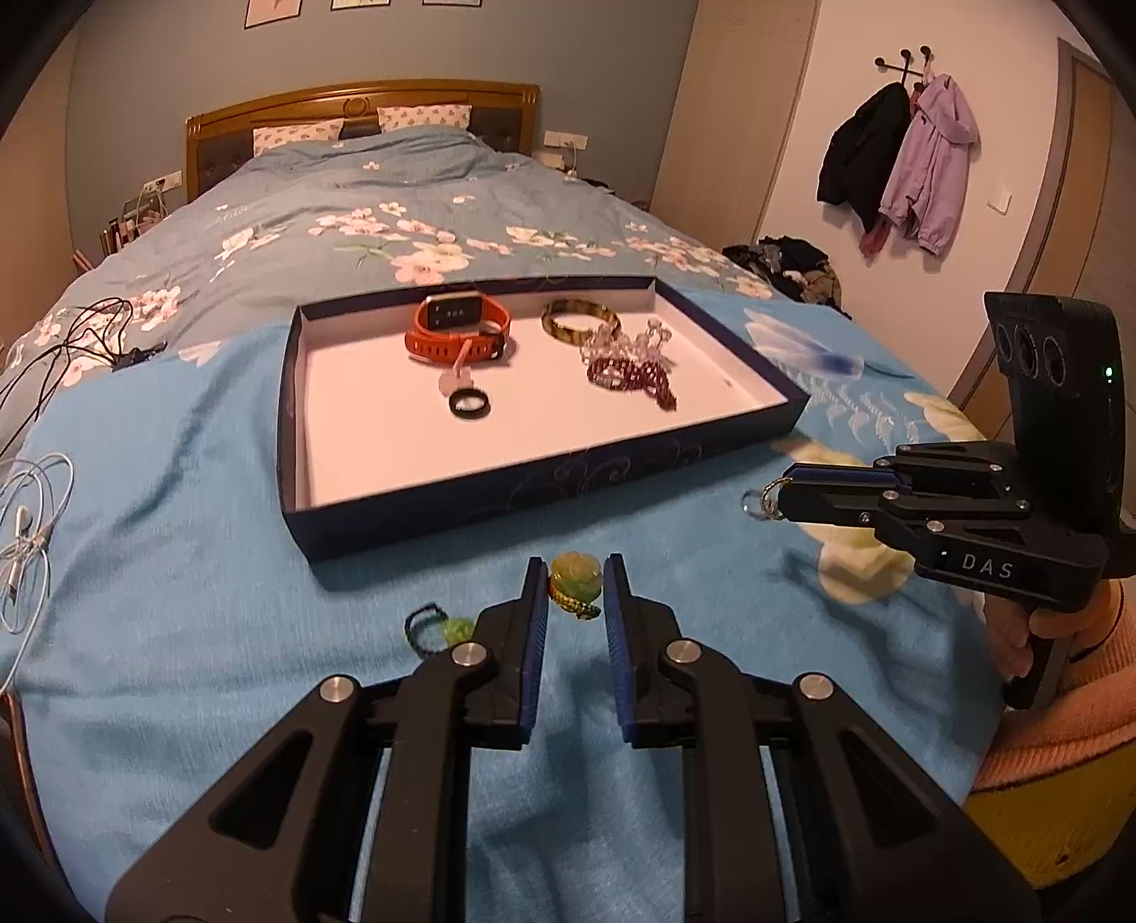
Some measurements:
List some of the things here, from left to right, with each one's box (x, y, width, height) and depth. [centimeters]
- shallow white box: [278, 277, 529, 282], 19.9 cm
- black ring: [404, 602, 45, 58], 14.8 cm
- orange smartwatch: [405, 291, 106, 74], 25.1 cm
- brown bangle bracelet: [542, 299, 79, 48], 30.2 cm

